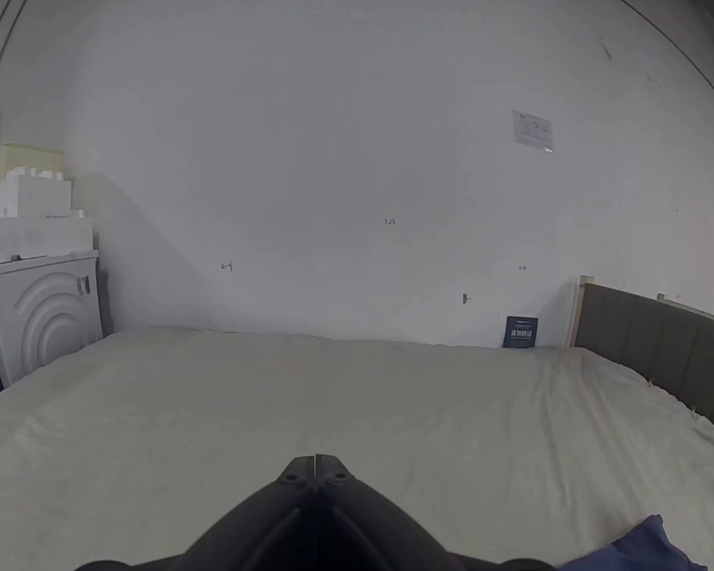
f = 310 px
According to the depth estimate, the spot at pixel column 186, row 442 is 43.3 cm from the camera.
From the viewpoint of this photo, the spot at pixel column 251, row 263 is 119.0 cm away.
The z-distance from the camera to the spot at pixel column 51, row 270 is 73.8 cm.
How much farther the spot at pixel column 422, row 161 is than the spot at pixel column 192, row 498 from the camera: 87.5 cm.
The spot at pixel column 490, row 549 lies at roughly 27.8 cm from the camera.
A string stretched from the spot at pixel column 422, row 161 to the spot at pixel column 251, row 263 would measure 79.6 cm.
